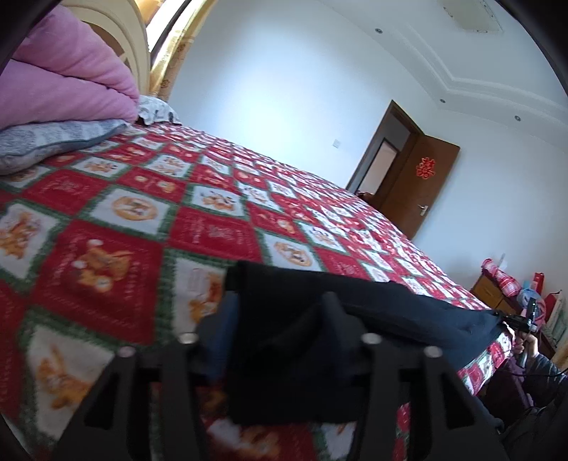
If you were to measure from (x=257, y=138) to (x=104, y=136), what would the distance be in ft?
6.803

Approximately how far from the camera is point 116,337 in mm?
92

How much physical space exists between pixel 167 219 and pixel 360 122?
9.346ft

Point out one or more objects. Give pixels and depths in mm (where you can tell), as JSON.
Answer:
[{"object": "red patchwork bedcover", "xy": [213, 231], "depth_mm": 230}, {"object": "grey pillow", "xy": [53, 141]}, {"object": "brown door", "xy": [419, 184], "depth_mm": 2515}, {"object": "pink quilt", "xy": [64, 78]}]

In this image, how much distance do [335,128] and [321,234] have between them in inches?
95.66

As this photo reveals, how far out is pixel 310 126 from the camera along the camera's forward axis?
7.341 ft

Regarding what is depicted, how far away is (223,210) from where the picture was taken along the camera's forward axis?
0.286 m

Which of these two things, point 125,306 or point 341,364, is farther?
point 125,306

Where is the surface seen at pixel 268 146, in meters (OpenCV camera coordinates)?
(-0.100, -1.063, 2.258)

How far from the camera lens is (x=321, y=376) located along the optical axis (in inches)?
4.48

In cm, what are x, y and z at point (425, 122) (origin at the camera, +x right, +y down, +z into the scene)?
(230.6, -187.1, 241.6)

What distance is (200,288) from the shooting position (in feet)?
0.511

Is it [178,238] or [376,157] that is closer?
[178,238]

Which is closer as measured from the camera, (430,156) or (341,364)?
(341,364)

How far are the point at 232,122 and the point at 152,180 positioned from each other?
2.120 metres

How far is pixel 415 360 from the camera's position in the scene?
0.062 metres

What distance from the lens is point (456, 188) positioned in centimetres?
202.8

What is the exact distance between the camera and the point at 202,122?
1914 mm
